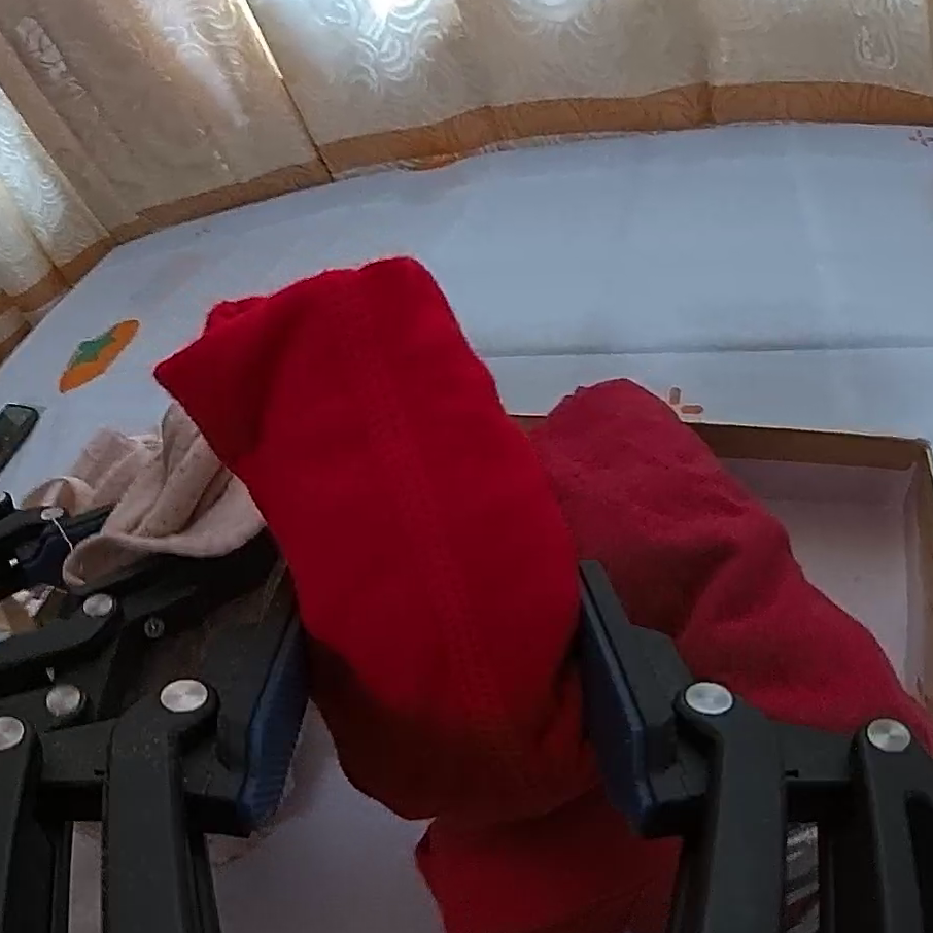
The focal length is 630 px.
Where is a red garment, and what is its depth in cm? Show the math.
Location: (342, 392)
Endpoints: (298, 599), (544, 481)
Size in pixels = sqrt((544 - 298)^2 + (599 - 481)^2) = 273 px
Real size: about 4.3 cm
Depth = focal length * real size / size in pixels = 630 * 4.3 / 273 = 9.9 cm
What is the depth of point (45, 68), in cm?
46.1
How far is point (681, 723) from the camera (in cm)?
7.1
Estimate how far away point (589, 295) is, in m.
0.283
